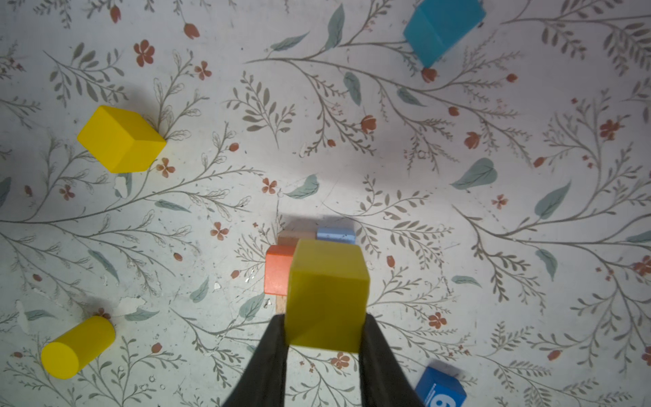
dist the light blue block at (335, 235) to the orange brick at (278, 271)	5 centimetres
range to the teal block at (441, 30)	13 centimetres
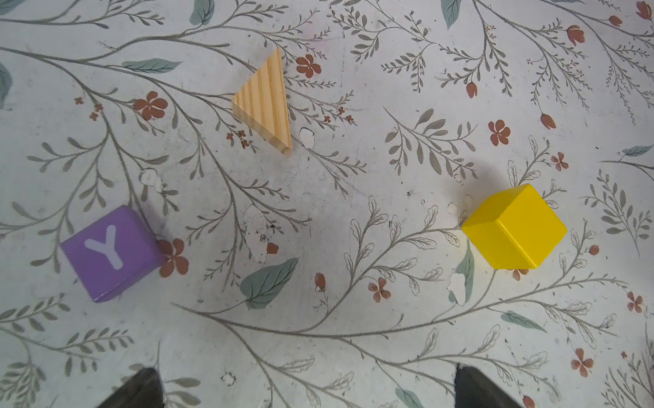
dist pixel (245, 322) to pixel (570, 217)	21 centimetres
range to the yellow cube at (513, 226)	16 centimetres
